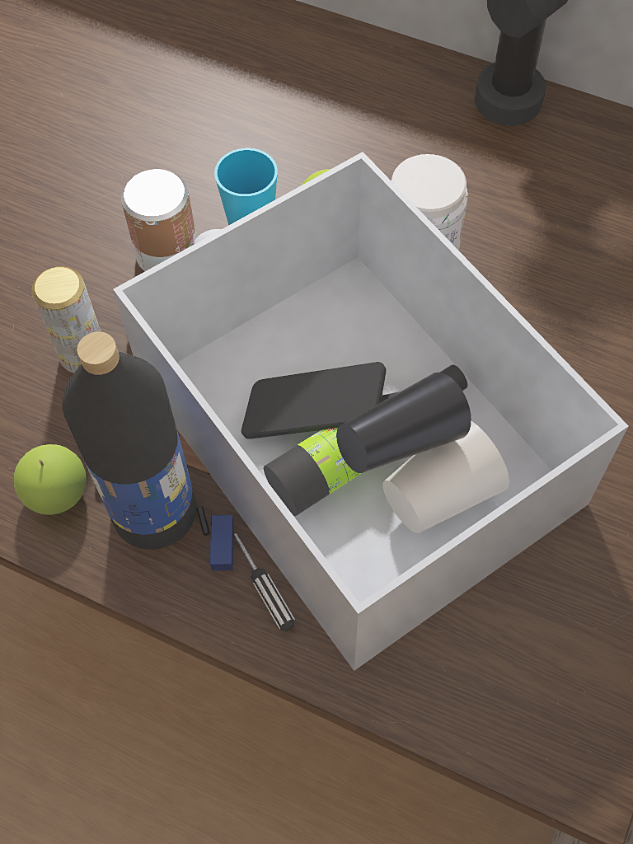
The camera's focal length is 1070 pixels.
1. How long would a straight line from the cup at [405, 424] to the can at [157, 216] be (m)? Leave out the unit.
0.38
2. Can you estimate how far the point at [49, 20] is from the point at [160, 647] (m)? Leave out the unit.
1.03
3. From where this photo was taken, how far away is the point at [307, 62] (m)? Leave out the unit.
1.42
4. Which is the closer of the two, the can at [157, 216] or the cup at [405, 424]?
cup
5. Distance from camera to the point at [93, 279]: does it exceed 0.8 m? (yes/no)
Yes
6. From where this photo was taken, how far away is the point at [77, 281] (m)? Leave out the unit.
1.08
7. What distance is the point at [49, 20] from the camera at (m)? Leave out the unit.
1.46
